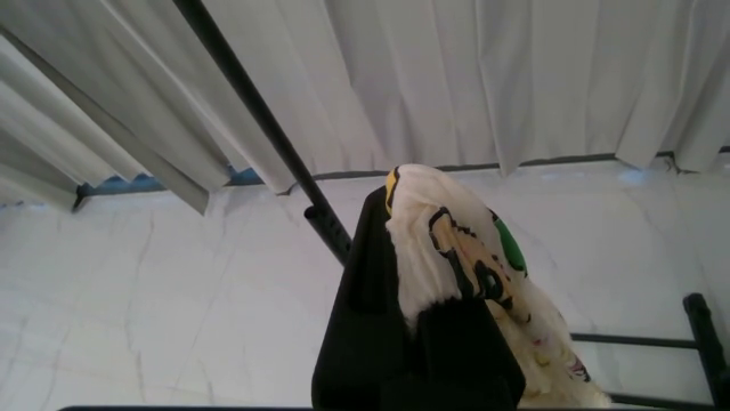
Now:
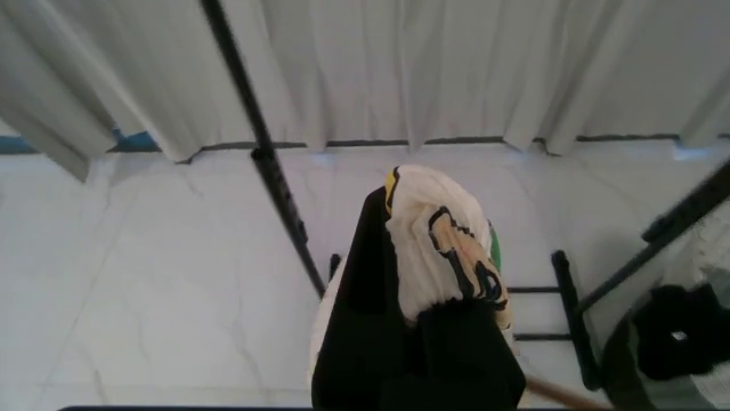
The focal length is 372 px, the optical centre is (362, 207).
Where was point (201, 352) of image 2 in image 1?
[291, 375]
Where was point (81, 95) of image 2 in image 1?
[202, 140]
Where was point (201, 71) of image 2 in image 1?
[293, 112]
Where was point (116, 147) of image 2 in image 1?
[231, 182]
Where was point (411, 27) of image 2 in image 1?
[492, 48]
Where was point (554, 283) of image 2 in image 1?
[689, 336]
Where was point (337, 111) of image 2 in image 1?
[421, 138]
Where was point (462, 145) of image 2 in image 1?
[564, 165]
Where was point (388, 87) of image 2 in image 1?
[473, 110]
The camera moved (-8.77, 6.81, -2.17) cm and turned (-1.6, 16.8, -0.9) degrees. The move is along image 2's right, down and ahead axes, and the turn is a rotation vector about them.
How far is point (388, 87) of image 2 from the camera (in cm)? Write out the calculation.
Match in image 1: (473, 110)
Lens distortion: small
Without the rotation = (473, 110) rotated by (1.6, -16.8, 0.9) degrees = (363, 104)
Parallax in x = 363 − 388 = -25 px
Pixels from centre = 363 − 362 = 1 px
Depth = (focal length × move right − pixels from centre × move ahead) / parallax = (372 × (-8.77) − 1 × (-2.17)) / (-25) = (-3262.44 − (-2.17)) / (-25) = -3260.27 / (-25) = 130.4 cm
